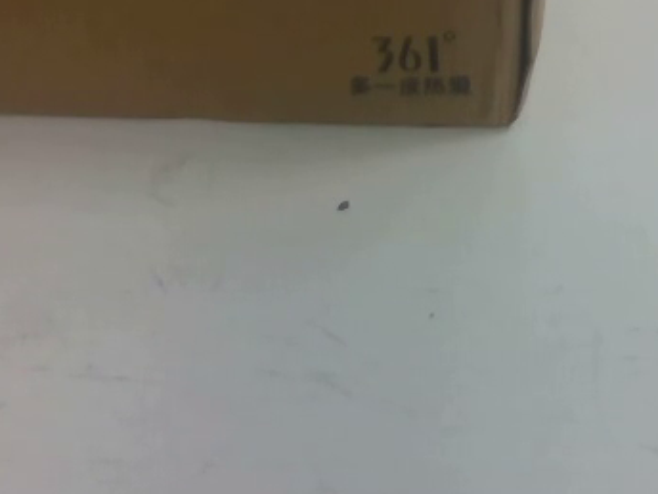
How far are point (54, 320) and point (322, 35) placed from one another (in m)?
0.10

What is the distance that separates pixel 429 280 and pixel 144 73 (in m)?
0.12

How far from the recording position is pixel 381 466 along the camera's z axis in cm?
24.9

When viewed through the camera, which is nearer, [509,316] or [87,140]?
[509,316]

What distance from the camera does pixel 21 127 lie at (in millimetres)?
369

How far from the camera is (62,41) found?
0.35 m

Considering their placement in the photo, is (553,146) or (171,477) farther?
(553,146)

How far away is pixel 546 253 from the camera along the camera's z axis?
0.29m

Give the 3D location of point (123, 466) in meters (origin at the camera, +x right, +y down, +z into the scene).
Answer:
(-0.046, 0.049, 0.261)

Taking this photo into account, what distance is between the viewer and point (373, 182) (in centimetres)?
32.1

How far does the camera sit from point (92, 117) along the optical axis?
365mm

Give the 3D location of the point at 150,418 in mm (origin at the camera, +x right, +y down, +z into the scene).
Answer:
(-41, 40, 270)

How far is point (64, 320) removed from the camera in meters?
0.30

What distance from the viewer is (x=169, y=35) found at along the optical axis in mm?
333

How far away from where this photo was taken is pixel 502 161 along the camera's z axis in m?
0.32

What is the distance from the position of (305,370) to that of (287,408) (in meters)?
0.01

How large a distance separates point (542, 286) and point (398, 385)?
4.6cm

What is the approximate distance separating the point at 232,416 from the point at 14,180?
4.85 inches

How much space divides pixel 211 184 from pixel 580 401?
0.428ft

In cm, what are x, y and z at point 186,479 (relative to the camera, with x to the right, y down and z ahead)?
(-3.1, 5.1, 25.5)

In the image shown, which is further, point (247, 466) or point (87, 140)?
point (87, 140)
